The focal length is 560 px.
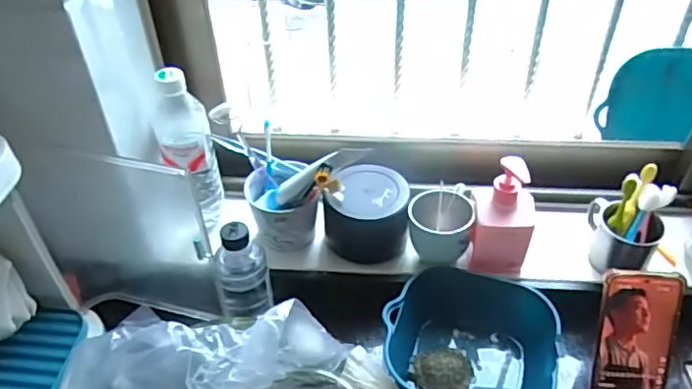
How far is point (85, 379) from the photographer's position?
61.2 cm

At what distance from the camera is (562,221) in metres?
1.041

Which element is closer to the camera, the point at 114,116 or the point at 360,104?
the point at 114,116

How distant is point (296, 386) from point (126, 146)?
13.20 inches

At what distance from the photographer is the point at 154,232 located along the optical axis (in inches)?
27.90

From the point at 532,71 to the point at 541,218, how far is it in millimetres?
315

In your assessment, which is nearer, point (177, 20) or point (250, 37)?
point (177, 20)

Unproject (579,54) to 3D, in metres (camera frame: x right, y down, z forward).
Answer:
(0.353, -0.212, 0.844)

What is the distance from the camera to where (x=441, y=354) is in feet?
2.094

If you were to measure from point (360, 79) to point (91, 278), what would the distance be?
494 mm

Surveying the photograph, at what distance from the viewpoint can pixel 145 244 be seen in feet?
2.300

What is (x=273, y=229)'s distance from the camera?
0.699 metres

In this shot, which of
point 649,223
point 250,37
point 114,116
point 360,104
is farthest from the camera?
point 360,104

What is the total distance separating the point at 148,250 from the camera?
2.316 feet

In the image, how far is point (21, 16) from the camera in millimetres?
593

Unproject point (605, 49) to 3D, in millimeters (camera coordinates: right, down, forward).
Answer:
(388, -217, 836)

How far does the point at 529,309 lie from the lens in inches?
25.07

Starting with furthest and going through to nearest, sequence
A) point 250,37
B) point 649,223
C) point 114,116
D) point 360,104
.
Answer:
point 360,104 > point 250,37 > point 649,223 > point 114,116

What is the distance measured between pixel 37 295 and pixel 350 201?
0.376m

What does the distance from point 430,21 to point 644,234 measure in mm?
415

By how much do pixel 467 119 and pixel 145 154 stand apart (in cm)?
52.0

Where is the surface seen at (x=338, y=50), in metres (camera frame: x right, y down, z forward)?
(-0.012, -0.226, 0.875)

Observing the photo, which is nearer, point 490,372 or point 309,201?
point 490,372
